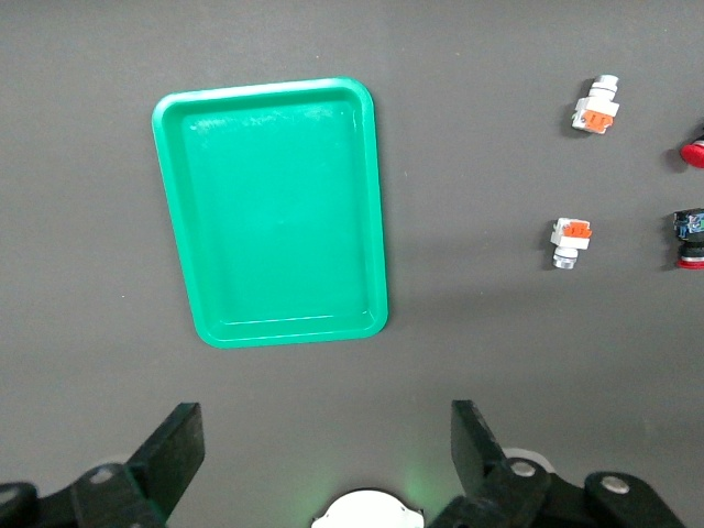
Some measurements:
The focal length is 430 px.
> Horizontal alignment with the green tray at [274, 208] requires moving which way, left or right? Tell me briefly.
Should be left.
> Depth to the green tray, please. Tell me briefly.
It's 56.1 centimetres away.
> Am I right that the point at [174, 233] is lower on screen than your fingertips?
No.
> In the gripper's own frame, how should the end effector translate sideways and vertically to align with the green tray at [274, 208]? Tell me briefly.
Shift 9.7 centimetres to the left and 10.6 centimetres up.
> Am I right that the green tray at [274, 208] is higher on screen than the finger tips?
Yes.
